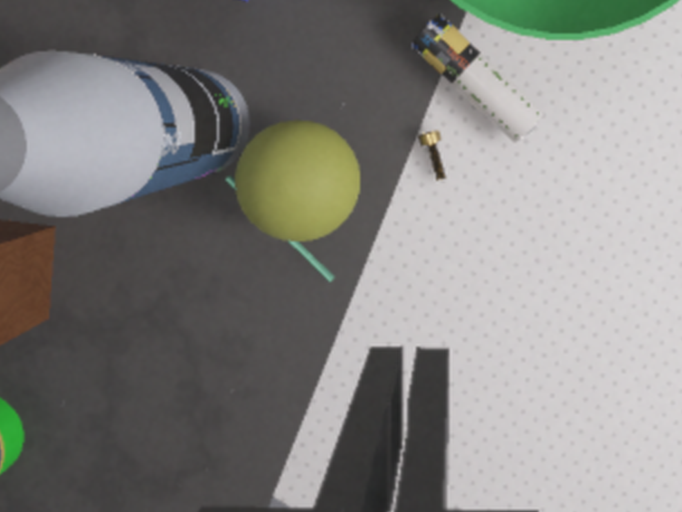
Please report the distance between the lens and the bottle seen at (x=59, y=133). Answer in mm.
194 millimeters.
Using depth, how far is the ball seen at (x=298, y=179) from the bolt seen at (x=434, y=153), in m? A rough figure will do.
0.08 meters.
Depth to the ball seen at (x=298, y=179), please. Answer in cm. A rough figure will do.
28 centimeters.
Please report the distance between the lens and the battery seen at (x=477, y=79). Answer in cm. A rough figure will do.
29 centimeters.
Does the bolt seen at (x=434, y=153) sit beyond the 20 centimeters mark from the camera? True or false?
True.
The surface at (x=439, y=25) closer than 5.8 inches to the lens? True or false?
False.
